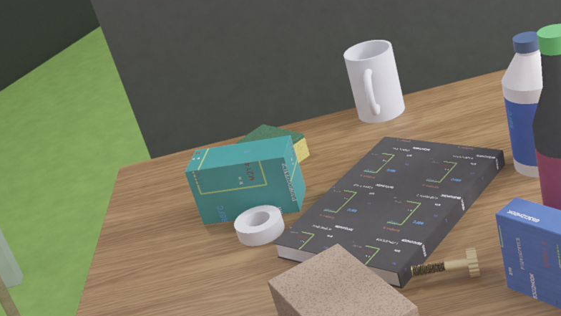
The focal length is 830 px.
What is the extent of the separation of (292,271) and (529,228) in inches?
9.10

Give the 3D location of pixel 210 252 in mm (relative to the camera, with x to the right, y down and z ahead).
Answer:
(-85, 115, 1008)

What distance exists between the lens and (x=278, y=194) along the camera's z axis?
1.027 metres

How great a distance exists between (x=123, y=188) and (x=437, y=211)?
1.657 ft

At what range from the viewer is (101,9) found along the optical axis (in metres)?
1.410

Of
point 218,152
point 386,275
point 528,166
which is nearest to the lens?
point 386,275

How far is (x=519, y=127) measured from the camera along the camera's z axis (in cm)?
94.4

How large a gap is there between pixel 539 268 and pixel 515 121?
23.4 cm

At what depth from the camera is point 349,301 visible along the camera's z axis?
2.496 feet

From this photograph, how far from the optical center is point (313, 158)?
3.773 ft

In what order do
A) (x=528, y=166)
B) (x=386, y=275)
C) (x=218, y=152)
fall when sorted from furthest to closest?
(x=218, y=152), (x=528, y=166), (x=386, y=275)

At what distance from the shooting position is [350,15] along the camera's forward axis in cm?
142.8

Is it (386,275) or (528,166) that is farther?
(528,166)

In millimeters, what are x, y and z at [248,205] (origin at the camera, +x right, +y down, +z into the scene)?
(-40, 59, 1043)

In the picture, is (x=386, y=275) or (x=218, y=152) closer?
(x=386, y=275)

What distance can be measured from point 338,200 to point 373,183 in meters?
0.049

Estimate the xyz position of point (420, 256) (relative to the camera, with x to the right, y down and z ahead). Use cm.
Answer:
(14.7, 10.4, 87.4)

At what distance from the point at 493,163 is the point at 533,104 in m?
0.095

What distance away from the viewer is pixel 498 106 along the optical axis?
1140 millimetres

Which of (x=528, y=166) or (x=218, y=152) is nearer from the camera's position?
(x=528, y=166)

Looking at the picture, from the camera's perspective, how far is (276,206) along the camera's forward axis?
103.7 cm

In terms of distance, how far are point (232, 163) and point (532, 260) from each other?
394 mm

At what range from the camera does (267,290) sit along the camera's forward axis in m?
0.912
